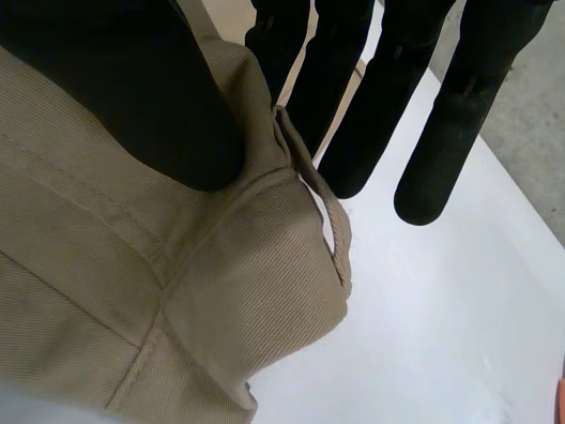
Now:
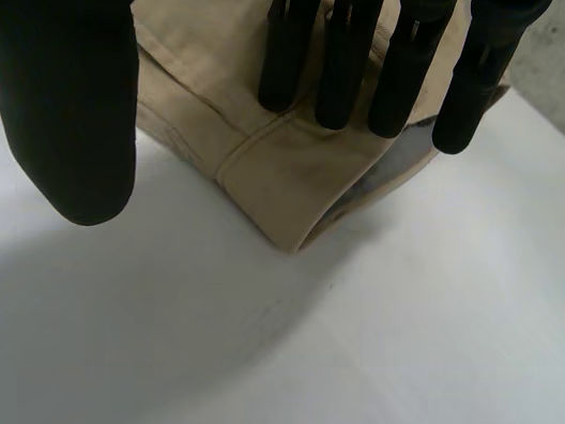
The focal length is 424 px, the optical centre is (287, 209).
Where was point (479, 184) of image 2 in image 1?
[410, 234]
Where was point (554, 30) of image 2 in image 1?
[511, 68]
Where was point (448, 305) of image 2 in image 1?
[353, 373]
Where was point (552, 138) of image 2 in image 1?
[493, 173]
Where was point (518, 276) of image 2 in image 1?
[428, 334]
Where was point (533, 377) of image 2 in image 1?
out of view
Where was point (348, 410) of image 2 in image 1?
out of view
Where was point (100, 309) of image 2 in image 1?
out of view
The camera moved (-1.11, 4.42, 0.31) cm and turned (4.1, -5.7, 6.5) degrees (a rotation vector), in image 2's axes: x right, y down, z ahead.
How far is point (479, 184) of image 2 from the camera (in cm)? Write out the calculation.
Match in image 1: (410, 234)
Lens distortion: small
Corrected for the turn = (410, 234) rotated by (-4.1, 5.7, -6.5) degrees = (462, 249)
Disparity in y = 249 - 184 = 65 px
Pixels from centre = 249 - 209 = 40 px
Depth = (focal length · move down - pixels from centre · move ahead) / disparity = (424 · 4.42 - 40 · 0.31) / 65 = (1874.08 - 12.4) / 65 = 1861.68 / 65 = 28.6 cm
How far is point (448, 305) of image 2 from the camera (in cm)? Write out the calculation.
Match in image 1: (353, 373)
Lens distortion: small
Corrected for the turn = (353, 373) rotated by (-4.1, 5.7, -6.5) degrees = (421, 402)
Disparity in y = 402 - 305 = 97 px
Pixels from centre = 402 - 209 = 193 px
Depth = (focal length · move down - pixels from centre · move ahead) / disparity = (424 · 4.42 - 193 · 0.31) / 97 = (1874.08 - 59.83) / 97 = 1814.25 / 97 = 18.7 cm
